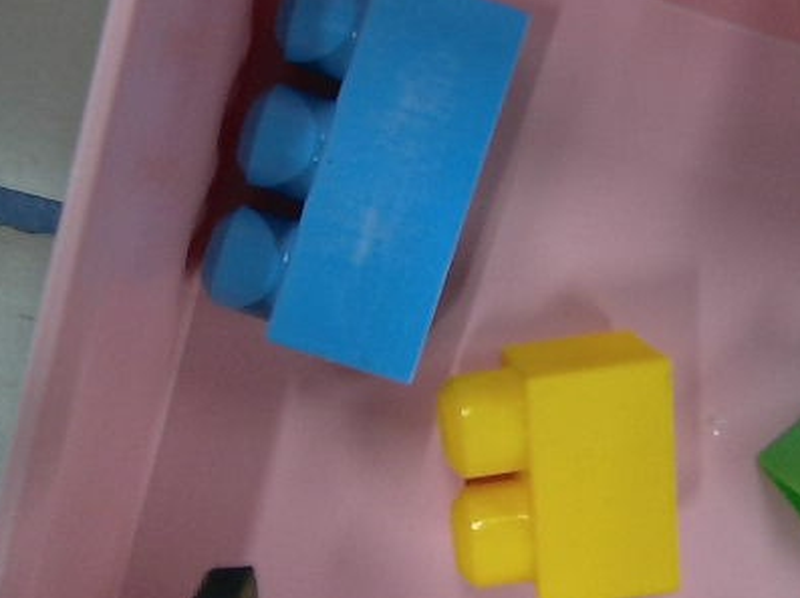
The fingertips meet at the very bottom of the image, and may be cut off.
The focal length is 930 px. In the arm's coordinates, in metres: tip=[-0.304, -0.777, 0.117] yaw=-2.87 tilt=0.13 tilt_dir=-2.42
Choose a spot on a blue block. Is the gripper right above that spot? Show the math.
Blue block: at (381, 162)
Spot straight below the gripper: (491, 454)
Error right in the image ≈ -0.026 m
Error up in the image ≈ 0.075 m
Image right, in the arm's axes = (cos(yaw), sin(yaw)) = (cos(-2.87), sin(-2.87)) = (-0.963, -0.268)
Image up, in the arm's axes = (-sin(yaw), cos(yaw)) = (0.268, -0.963)
Move = error right × image right + error up × image up = -0.026 × (-0.963, -0.268) + 0.075 × (0.268, -0.963) = (0.045, -0.065) m
Target = tip + move = (-0.304, -0.777) + (0.045, -0.065) = (-0.259, -0.842) m
Distance to move = √(0.045² + (-0.065)²) = 0.079 m
Lined up (within 0.02 m)? 0.079 ≥ 0.02, so no
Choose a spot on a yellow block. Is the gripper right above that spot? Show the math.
Yellow block: at (561, 437)
Spot straight below the gripper: (491, 454)
Error right in the image ≈ 0.018 m
Error up in the image ≈ 0.004 m
Image right, in the arm's axes = (cos(yaw), sin(yaw)) = (cos(-2.87), sin(-2.87)) = (-0.963, -0.268)
Image up, in the arm's axes = (-sin(yaw), cos(yaw)) = (0.268, -0.963)
Move = error right × image right + error up × image up = 0.018 × (-0.963, -0.268) + 0.004 × (0.268, -0.963) = (-0.016, -0.009) m
Target = tip + move = (-0.304, -0.777) + (-0.016, -0.009) = (-0.320, -0.786) m
Distance to move = √((-0.016)² + (-0.009)²) = 0.018 m
Lined up (within 0.02 m)? 0.018 < 0.02, so yes
